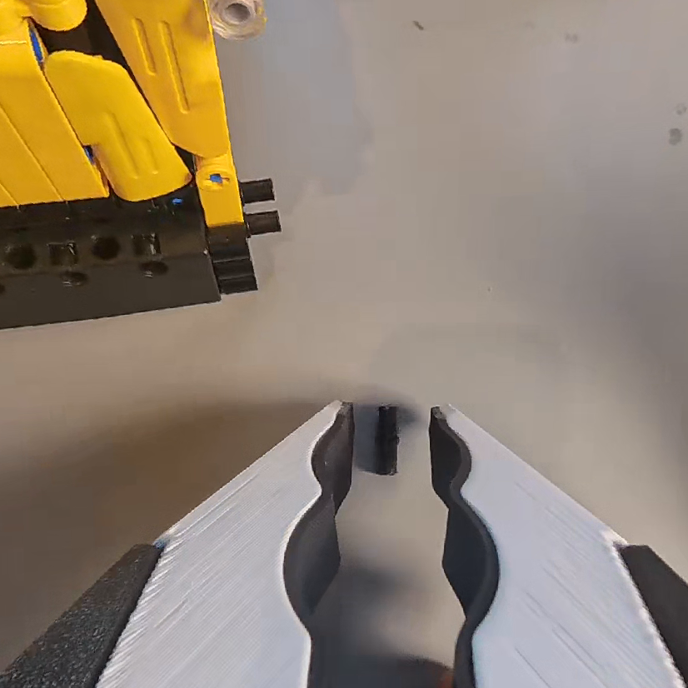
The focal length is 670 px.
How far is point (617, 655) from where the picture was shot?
7.0 cm

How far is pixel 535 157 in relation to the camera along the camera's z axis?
0.18 meters

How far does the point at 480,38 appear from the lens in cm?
19.5

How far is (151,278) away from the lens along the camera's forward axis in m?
0.15

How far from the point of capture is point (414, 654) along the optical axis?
0.14 metres

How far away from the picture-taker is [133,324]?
0.560 feet

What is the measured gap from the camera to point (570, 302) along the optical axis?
168 mm

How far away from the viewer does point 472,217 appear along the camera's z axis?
0.582 ft

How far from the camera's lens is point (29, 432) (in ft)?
0.53
